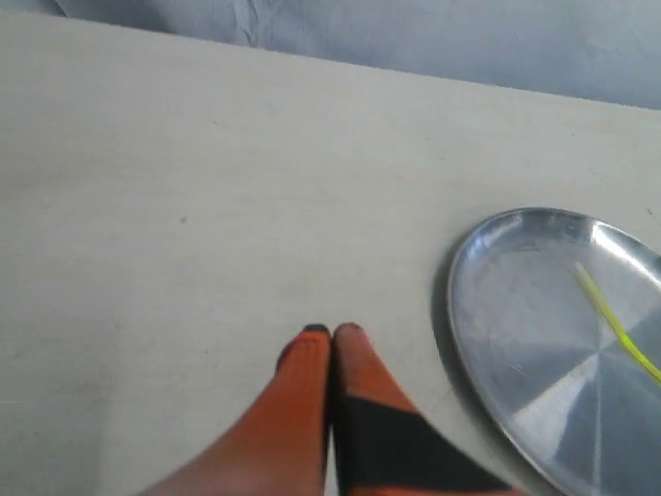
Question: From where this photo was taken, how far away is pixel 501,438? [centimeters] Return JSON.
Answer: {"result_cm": 33.2}

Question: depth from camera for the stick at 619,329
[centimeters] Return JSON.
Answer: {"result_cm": 40.7}

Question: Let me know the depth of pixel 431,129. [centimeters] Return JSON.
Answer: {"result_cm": 51.6}

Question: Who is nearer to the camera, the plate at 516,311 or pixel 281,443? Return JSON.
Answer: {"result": "pixel 281,443"}

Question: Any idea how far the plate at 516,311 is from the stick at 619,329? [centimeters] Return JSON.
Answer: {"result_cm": 8.6}

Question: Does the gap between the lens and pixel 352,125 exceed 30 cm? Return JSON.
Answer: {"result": true}

